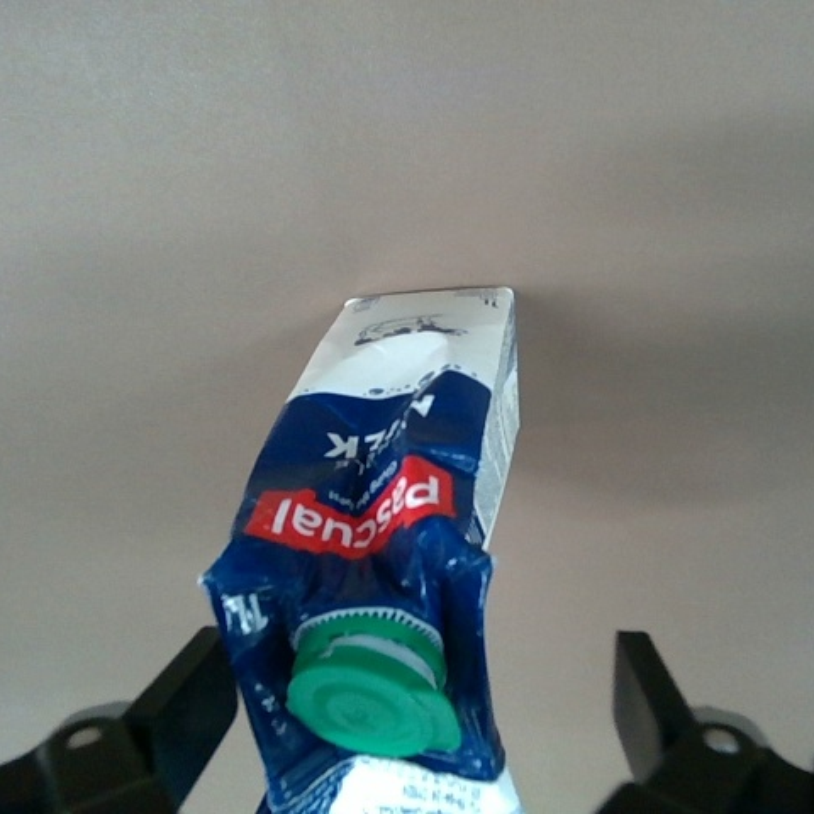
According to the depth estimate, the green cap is 119 mm from the camera.
